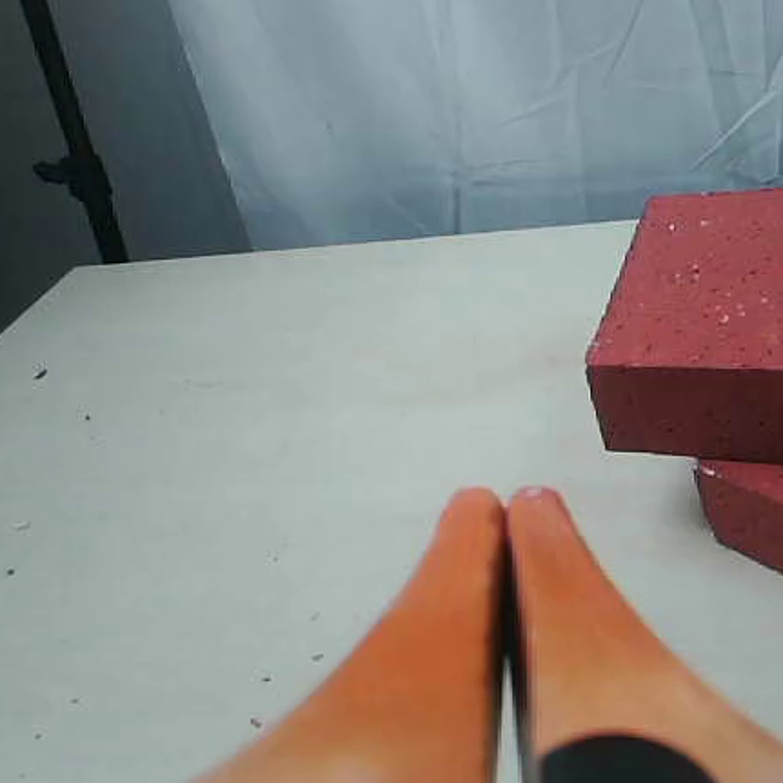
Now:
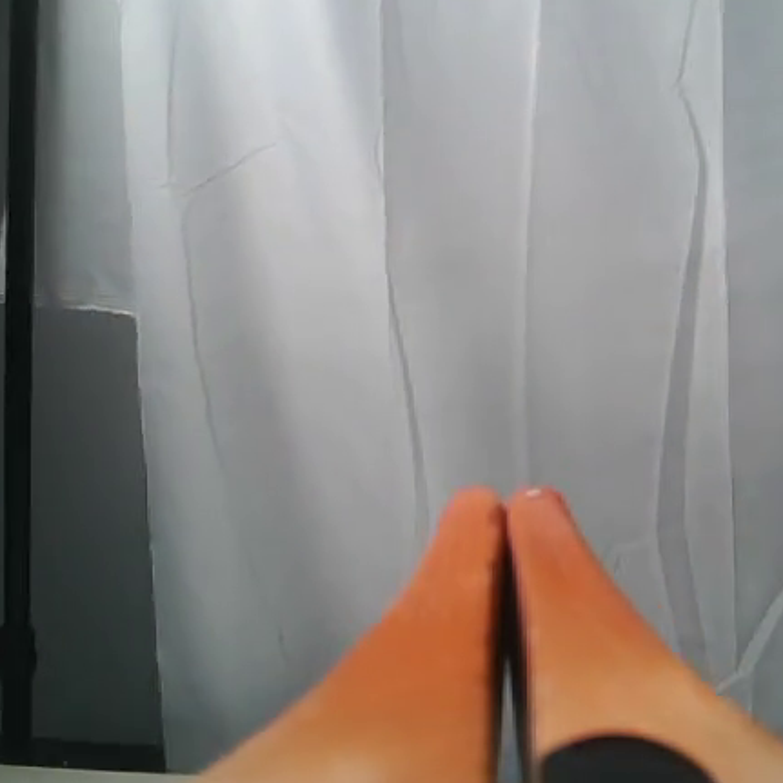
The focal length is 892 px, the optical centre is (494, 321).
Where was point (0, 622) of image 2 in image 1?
[66, 153]
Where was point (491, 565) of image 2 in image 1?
on the gripper
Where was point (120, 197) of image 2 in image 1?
out of view
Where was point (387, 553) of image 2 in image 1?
[411, 23]
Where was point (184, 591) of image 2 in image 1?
[226, 93]
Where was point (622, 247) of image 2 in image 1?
out of view
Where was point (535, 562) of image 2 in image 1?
on the gripper
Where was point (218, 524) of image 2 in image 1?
[241, 17]
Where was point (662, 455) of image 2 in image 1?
out of view
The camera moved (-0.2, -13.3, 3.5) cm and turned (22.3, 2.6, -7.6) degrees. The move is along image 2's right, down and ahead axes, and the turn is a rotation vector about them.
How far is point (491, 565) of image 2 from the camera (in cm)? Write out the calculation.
In image 1: it moves with the camera, so can't triangulate
Depth by eye: about 9.4 cm
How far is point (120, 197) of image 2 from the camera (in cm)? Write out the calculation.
In image 1: out of view, so can't triangulate
Depth by eye: about 66.7 cm
